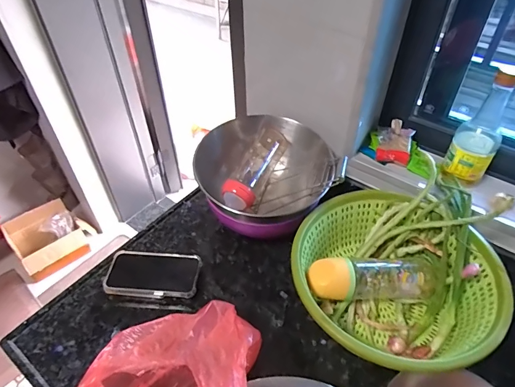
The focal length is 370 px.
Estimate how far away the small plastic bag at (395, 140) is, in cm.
70.1
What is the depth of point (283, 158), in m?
0.630
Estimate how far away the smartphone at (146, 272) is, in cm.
62.7
